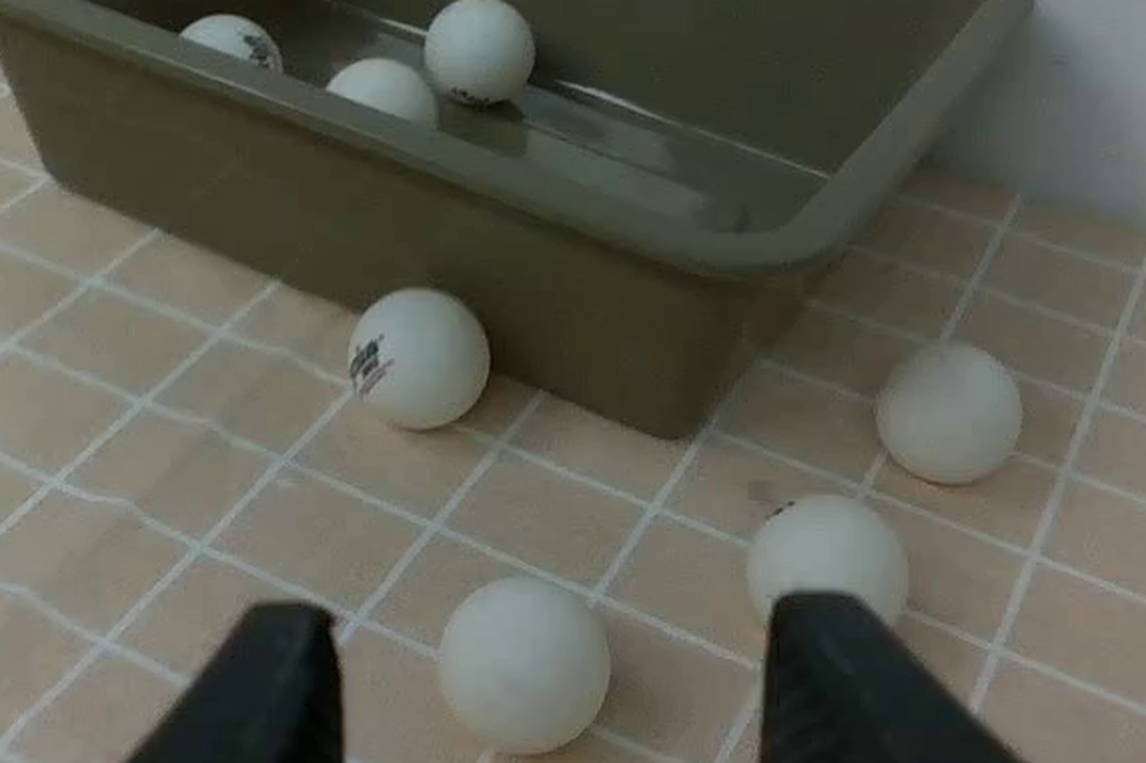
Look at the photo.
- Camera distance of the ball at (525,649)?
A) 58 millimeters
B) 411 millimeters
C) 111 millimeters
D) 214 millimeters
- B
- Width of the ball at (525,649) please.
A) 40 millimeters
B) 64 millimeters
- A
